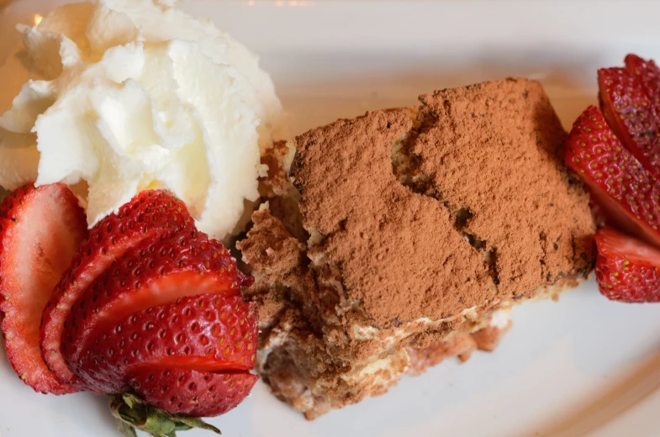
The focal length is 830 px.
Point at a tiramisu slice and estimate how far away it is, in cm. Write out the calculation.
Position in the image: (412, 240)
Opposite edges: (258, 359), (563, 132)
Size in the image = √((563 - 258)² + (359 - 132)²) = 380 px
True size ≈ 8.6 cm
Distance = focal length × true size / size in the image = 830 × 8.6 / 380 = 18.8 cm
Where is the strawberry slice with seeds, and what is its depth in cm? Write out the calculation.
Position in the image: (101, 256)
Opposite edges: (42, 354), (163, 191)
Size in the image = √((163 - 42)² + (354 - 191)²) = 203 px
True size ≈ 4.3 cm
Distance = focal length × true size / size in the image = 830 × 4.3 / 203 = 17.6 cm
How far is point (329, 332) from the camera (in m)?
0.186
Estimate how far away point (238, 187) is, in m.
0.196
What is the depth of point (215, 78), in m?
0.190
